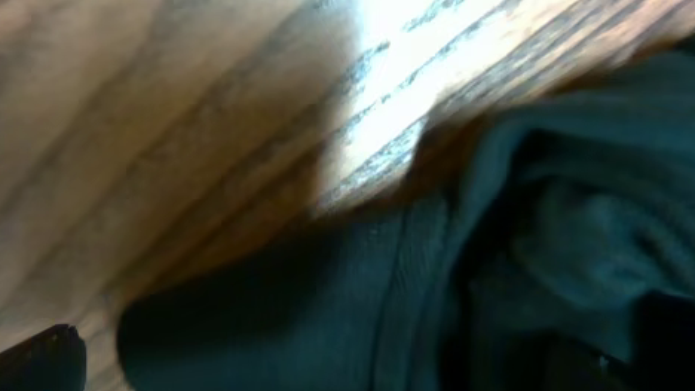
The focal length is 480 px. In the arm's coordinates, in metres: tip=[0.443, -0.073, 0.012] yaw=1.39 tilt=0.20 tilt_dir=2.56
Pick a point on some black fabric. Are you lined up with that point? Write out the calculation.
Black fabric: pixel (361, 339)
Spot straight below the gripper: (309, 316)
Error right in the picture: about 0.012 m
Error up in the picture: about -0.007 m
Picture right, in the arm's axes = (cos(yaw), sin(yaw)) = (cos(1.39), sin(1.39)) = (0.180, 0.984)
Picture up, in the arm's axes = (-sin(yaw), cos(yaw)) = (-0.984, 0.180)
Move = error right * picture right + error up * picture up = 0.012 * (0.180, 0.984) + (-0.007) * (-0.984, 0.180) = (0.009, 0.011) m
Target = tip + move = (0.443, -0.073) + (0.009, 0.011) = (0.452, -0.062) m
Distance to move = sqrt(0.009^2 + 0.011^2) = 0.014 m
Lined up (within 0.02 m)? 0.014 < 0.02, so yes
